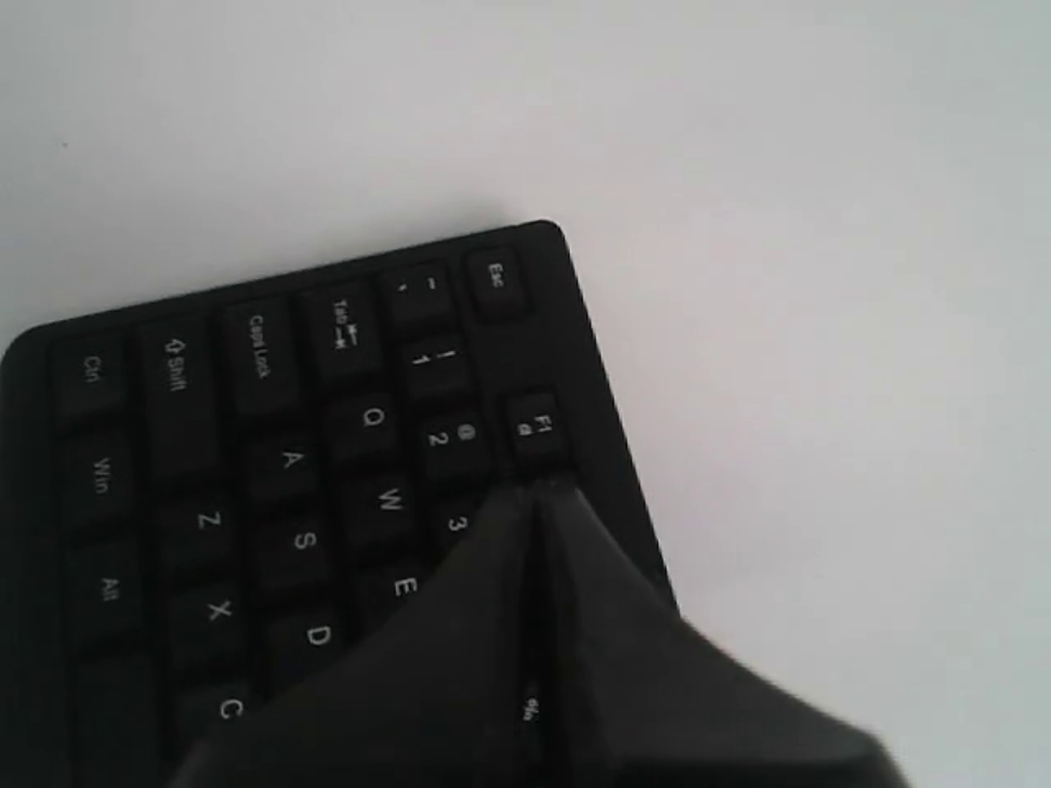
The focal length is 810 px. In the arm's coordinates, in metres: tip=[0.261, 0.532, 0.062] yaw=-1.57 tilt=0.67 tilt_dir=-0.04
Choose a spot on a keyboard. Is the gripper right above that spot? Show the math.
Keyboard: at (247, 467)
Going straight down, the gripper lands at: (514, 600)
Gap right in the image ≈ -0.059 m
Gap up in the image ≈ 0.027 m
Image right, in the arm's axes = (cos(yaw), sin(yaw)) = (cos(-1.57), sin(-1.57)) = (0.001, -1.000)
Image up, in the arm's axes = (-sin(yaw), cos(yaw)) = (1.000, 0.001)
Move = gap right · image right + gap up · image up = -0.059 · (0.001, -1.000) + 0.027 · (1.000, 0.001) = (0.027, 0.059) m
Goal = tip + move = (0.261, 0.532) + (0.027, 0.059) = (0.288, 0.591) m
Length of the move = √(0.027² + 0.059²) = 0.065 m
Lined up (within 0.02 m)? 0.065 ≥ 0.02, so no
